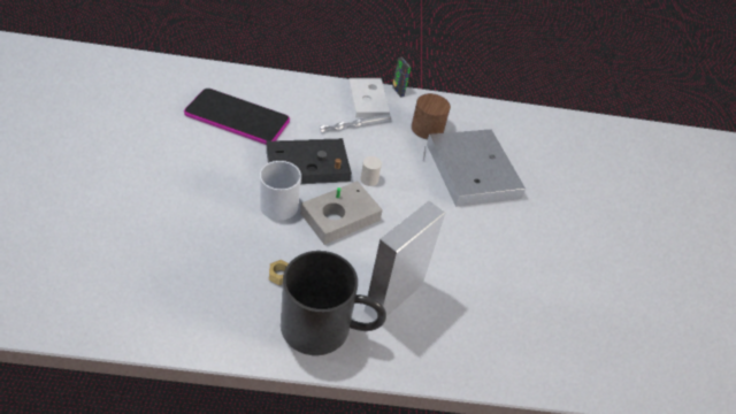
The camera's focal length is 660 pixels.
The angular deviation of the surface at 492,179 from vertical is 90 degrees.
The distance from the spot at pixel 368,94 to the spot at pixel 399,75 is 0.059 m.
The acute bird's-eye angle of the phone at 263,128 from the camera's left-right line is 20 degrees.
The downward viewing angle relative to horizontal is 47 degrees.
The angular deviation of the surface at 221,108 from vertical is 90 degrees.
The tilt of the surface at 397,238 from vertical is 90 degrees.
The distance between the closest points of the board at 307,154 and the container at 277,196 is 0.012 m.
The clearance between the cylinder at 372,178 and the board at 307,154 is 0.015 m.
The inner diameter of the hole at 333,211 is 0.030 m.
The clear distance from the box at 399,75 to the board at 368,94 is 0.019 m.
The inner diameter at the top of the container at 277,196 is 0.049 m.
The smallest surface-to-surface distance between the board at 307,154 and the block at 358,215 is 0.020 m.
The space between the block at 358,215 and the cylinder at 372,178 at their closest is 0.019 m.
